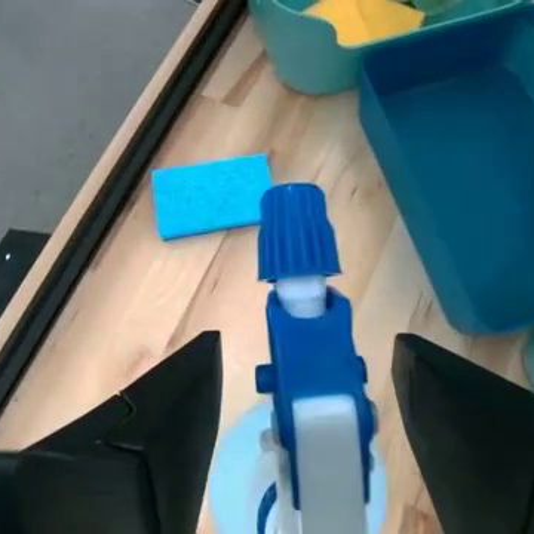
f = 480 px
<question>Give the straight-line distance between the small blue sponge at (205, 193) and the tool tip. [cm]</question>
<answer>33.1 cm</answer>
